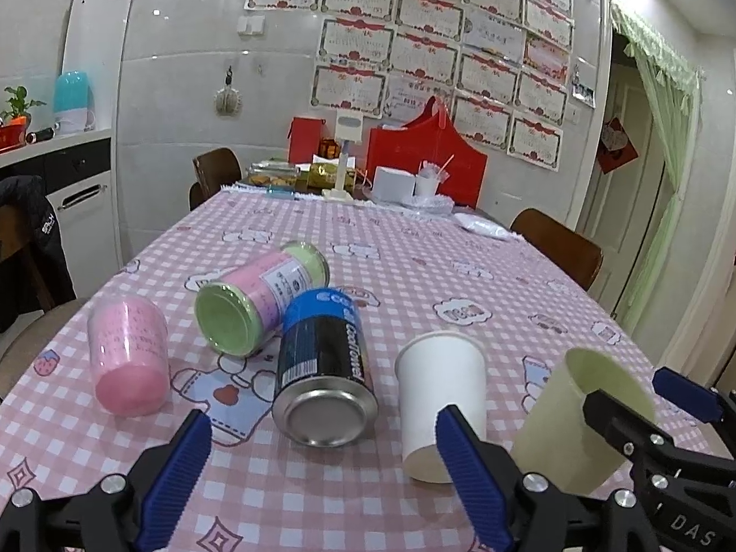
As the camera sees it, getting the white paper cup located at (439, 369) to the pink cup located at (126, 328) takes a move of 0.214 meters to the left, 0.027 meters up and 0.006 meters back.
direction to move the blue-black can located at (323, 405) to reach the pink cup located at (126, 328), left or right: left
